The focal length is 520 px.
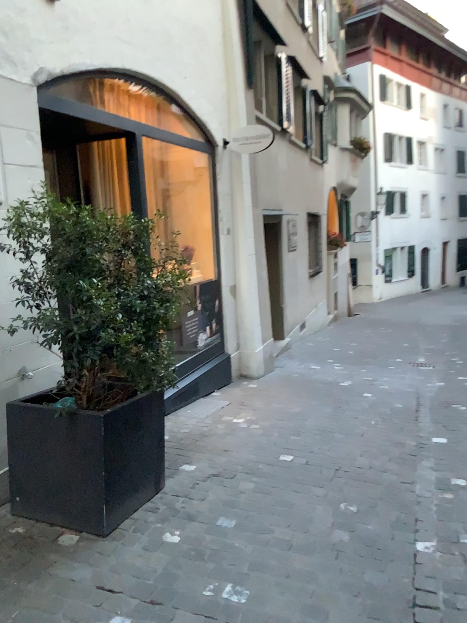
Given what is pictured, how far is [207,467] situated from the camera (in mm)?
3342

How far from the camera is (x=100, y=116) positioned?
3.54 metres

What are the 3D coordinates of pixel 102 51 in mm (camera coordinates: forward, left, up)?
(3578, 904, 1758)

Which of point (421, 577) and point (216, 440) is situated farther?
point (216, 440)

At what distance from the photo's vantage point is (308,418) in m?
4.43

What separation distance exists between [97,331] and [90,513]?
0.92m

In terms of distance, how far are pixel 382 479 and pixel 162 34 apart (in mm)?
3870

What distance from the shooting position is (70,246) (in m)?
2.56

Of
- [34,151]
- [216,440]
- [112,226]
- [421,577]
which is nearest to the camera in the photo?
[421,577]

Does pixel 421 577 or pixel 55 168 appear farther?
pixel 55 168

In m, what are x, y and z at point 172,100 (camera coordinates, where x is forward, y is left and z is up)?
(4.56, 0.53, 1.81)

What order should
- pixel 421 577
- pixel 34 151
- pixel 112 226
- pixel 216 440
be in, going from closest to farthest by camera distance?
pixel 421 577 → pixel 112 226 → pixel 34 151 → pixel 216 440

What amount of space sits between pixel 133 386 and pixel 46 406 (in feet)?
1.52

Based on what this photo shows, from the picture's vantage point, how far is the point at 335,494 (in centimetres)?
299

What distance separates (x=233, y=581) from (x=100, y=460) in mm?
848

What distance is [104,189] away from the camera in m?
4.65

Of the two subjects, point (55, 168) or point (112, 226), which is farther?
point (55, 168)

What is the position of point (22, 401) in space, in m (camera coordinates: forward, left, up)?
(2.90, 1.18, -0.54)

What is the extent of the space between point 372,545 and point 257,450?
130 centimetres

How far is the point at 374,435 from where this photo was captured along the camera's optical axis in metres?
4.05

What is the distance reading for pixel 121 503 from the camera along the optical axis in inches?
105

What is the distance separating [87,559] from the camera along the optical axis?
2307 millimetres

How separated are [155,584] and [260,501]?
879mm
